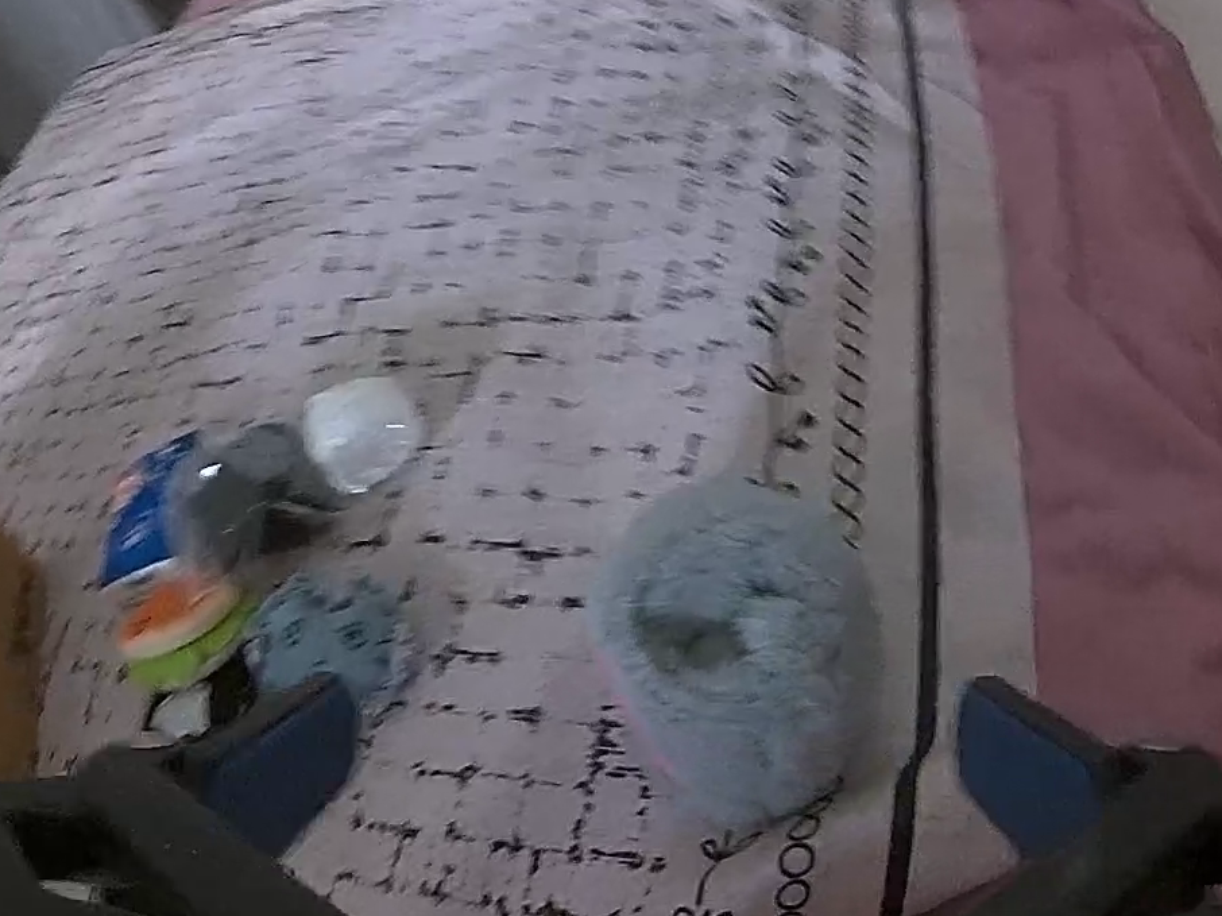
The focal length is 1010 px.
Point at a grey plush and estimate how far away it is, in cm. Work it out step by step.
Location: (737, 632)
Edge pixels: (674, 488), (817, 800)
Size in pixels = √((817 - 674)² + (800 - 488)²) = 343 px
Physical size ≈ 9.4 cm
Depth = focal length × physical size / size in pixels = 1010 × 9.4 / 343 = 27.7 cm
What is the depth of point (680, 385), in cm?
37.2
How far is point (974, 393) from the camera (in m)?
0.338
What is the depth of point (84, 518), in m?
0.438
